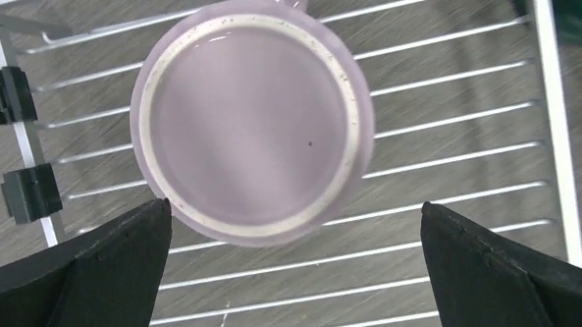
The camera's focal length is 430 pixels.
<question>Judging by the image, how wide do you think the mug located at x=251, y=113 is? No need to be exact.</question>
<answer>4 in</answer>
